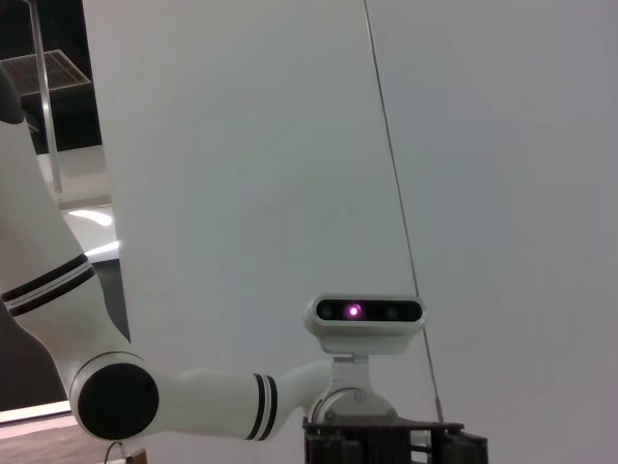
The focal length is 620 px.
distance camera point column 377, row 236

Its depth is about 873 mm.

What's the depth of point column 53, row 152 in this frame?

3004 mm from the camera.

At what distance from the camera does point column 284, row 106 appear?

Its depth is about 889 mm.

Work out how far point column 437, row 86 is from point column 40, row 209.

Roughly 565 mm in a straight line.

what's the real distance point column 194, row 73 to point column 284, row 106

Best guess: 137 mm.

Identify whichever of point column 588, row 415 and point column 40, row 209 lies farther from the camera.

Point column 588, row 415 is the farther one.

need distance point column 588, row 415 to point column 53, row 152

roughly 2752 mm

